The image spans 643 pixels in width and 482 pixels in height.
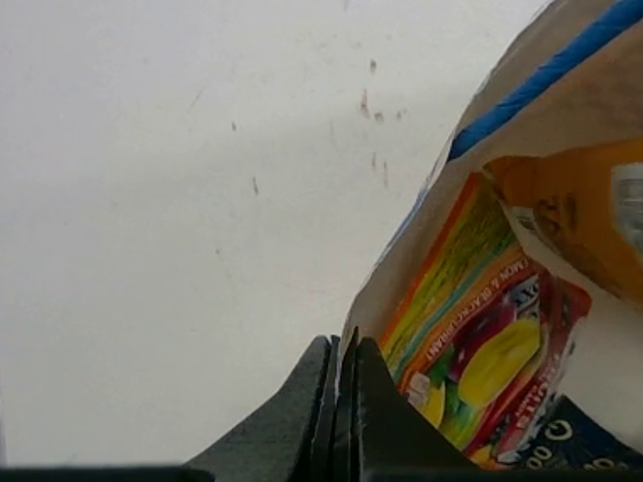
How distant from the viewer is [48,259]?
49.8 cm

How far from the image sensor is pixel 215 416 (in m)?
0.440

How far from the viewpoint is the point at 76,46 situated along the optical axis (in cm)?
52.9

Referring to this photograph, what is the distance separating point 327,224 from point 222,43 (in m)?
0.161

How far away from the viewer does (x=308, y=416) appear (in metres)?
0.095

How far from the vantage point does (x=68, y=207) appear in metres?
0.502

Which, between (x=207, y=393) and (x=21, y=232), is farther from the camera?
(x=21, y=232)

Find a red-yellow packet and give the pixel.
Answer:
[478, 345]

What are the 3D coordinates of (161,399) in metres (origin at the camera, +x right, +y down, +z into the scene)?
(-0.108, 0.108, 0.452)

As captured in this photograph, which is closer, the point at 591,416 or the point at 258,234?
the point at 591,416

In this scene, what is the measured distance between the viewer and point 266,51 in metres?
0.485

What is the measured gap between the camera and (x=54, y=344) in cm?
48.2

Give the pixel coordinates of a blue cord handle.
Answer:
[640, 5]

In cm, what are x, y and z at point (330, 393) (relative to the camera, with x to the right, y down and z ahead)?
(0.2, 2.5, 10.8)

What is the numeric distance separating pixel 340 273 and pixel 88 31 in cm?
28.0

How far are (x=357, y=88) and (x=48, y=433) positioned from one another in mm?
323

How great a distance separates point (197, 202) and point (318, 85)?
118mm

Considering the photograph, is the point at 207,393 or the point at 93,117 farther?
the point at 93,117

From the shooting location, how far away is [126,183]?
0.493 m
